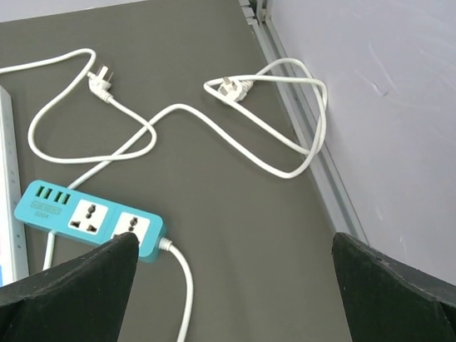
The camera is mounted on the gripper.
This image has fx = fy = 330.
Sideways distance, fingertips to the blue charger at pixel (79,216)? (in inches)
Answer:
left 6.9
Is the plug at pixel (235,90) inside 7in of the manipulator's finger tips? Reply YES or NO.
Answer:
NO
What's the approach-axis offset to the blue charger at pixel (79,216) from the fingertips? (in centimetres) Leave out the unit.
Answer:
13.0
